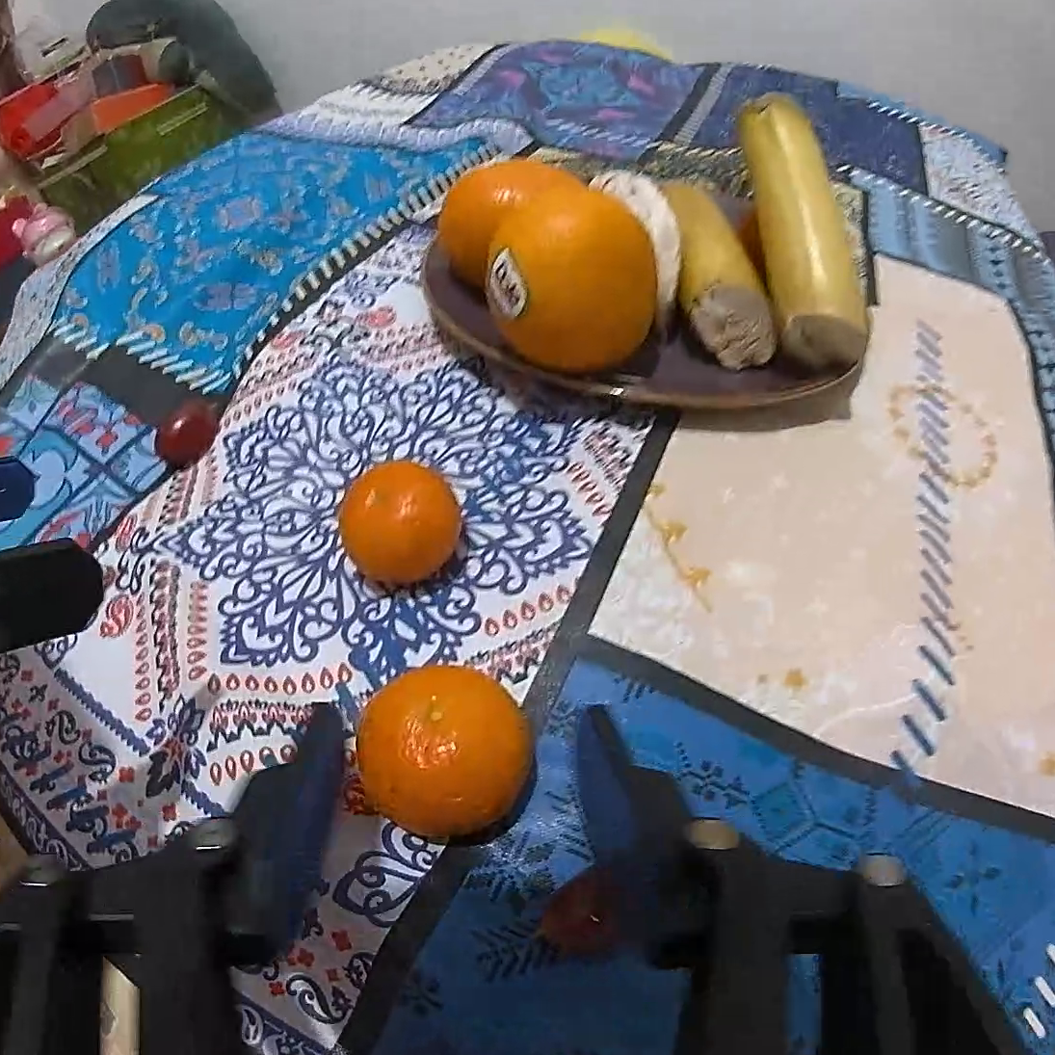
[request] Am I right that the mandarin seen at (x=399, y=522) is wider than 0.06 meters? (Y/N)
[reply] N
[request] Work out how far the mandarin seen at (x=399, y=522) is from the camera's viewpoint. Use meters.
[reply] 0.151 meters
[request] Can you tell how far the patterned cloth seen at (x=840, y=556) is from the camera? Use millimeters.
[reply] 150 millimeters
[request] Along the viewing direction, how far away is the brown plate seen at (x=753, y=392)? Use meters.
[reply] 0.166 meters
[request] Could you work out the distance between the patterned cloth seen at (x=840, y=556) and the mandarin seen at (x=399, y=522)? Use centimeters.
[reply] 12.8 centimeters
